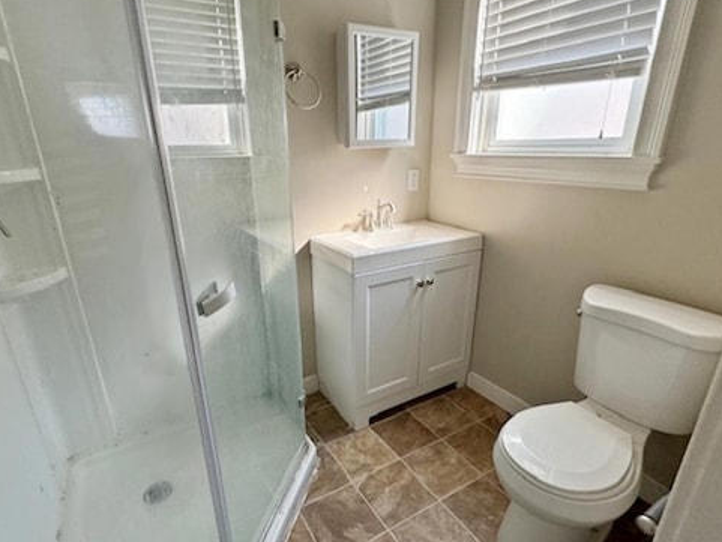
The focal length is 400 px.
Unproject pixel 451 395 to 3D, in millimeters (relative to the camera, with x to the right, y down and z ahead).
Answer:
(466, 661, 2085)

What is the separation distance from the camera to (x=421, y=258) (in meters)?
1.73

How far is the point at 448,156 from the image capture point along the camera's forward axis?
6.70ft

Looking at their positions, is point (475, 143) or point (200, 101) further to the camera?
point (475, 143)

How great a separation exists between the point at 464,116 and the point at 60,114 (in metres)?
1.60

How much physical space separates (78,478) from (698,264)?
2.22 m

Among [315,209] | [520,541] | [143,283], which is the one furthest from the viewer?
[315,209]

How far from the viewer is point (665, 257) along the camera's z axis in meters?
1.35

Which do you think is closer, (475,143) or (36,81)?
(36,81)

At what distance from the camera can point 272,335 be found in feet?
5.34

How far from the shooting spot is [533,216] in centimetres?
172

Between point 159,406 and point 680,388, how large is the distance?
1865 millimetres

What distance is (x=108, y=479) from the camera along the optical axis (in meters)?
1.40

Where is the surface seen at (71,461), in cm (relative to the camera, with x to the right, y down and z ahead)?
(-110, 72, 142)

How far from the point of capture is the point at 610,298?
1370mm

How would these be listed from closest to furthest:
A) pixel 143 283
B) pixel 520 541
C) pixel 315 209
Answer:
pixel 520 541 < pixel 143 283 < pixel 315 209

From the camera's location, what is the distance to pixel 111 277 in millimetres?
1488

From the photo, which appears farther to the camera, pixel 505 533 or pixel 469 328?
pixel 469 328

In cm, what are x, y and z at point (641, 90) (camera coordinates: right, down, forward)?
(90, -57, 136)

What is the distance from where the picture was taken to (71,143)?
1324 millimetres

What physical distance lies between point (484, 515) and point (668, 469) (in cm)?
66

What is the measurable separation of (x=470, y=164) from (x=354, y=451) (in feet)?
4.61

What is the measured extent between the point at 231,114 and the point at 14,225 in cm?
78
